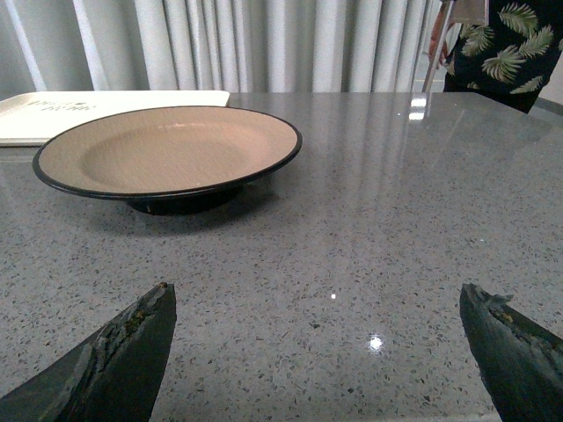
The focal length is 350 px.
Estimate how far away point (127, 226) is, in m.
0.28
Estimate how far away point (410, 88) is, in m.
0.72
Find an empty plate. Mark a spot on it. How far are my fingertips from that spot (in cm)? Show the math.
Where the fingertips would meet: at (309, 293), depth ≈ 10.0 cm
Empty plate: at (168, 154), depth ≈ 36.5 cm
Forward = object depth − fingertip depth = 36.5 − 10.0 = 26.5 cm
Right of the fingertips ≈ -12.6 cm
Down from the fingertips ≈ -8.6 cm
Distance = √(forward² + right² + down²) = √(26.5² + (-12.6)² + (-8.6)²) = 30.6 cm
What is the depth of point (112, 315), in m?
0.20
